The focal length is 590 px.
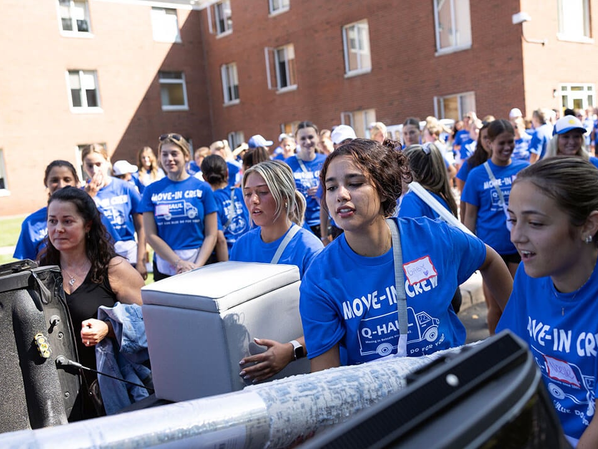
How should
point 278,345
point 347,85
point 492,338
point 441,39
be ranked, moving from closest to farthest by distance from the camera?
point 492,338, point 278,345, point 441,39, point 347,85

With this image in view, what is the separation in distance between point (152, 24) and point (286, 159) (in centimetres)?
2346

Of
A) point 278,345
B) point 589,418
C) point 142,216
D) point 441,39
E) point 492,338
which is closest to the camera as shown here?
point 492,338

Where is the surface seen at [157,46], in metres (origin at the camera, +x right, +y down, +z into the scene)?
(-7.03, -8.87, 29.55)

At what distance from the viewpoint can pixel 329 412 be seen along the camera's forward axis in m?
1.08

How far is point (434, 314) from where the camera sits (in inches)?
88.9

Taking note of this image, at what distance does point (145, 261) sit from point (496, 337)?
6.46 meters

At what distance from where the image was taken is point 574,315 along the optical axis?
1.82 m

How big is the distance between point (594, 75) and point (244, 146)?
14188 millimetres

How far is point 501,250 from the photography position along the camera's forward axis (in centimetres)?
530

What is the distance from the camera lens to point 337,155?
237cm

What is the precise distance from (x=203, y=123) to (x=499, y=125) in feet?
89.2

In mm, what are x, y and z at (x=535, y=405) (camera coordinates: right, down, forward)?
(374, 286, 925)

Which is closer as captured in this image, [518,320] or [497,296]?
[518,320]

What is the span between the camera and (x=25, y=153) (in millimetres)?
25912

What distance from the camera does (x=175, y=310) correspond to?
2153 mm

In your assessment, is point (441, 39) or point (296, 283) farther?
point (441, 39)

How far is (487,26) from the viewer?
1843cm

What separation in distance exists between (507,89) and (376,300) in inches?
699

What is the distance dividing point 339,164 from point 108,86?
27.9 meters

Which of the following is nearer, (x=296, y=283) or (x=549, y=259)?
(x=549, y=259)

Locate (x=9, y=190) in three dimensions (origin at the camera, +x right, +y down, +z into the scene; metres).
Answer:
(-12.46, -1.46, 25.61)

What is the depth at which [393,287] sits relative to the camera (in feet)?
7.29
